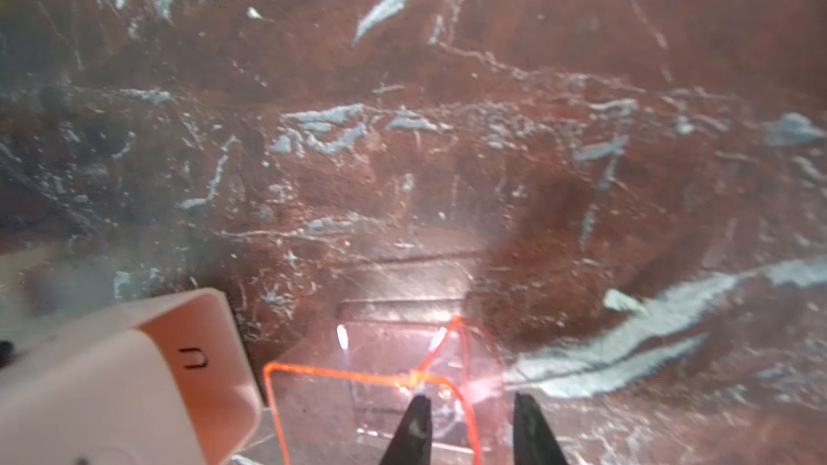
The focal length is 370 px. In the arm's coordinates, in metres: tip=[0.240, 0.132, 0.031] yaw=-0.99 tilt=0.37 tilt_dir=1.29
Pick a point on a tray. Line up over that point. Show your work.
Tray: at (339, 426)
Going straight down, the gripper lands at: (490, 360)
Gap right in the image ≈ -0.057 m
Gap up in the image ≈ -0.036 m
Image right, in the arm's axes = (cos(yaw), sin(yaw)) = (cos(-0.99), sin(-0.99)) = (0.549, -0.836)
Image up, in the arm's axes = (-sin(yaw), cos(yaw)) = (0.836, 0.549)
Move = gap right × image right + gap up × image up = -0.057 × (0.549, -0.836) + (-0.036) × (0.836, 0.549) = (-0.061, 0.028) m
Target = tip + move = (0.240, 0.132) + (-0.061, 0.028) = (0.179, 0.160) m
Length of the move = √((-0.061)² + 0.028²) = 0.067 m
Lined up to begin with (within 0.02 m)? 0.067 ≥ 0.02, so no
